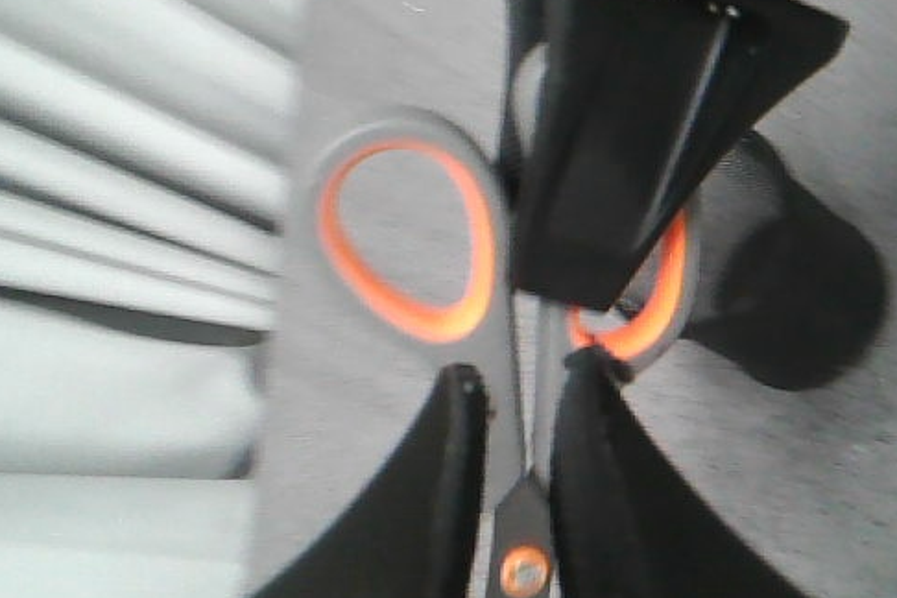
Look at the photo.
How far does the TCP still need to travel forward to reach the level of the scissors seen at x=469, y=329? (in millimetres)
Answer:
approximately 25 mm
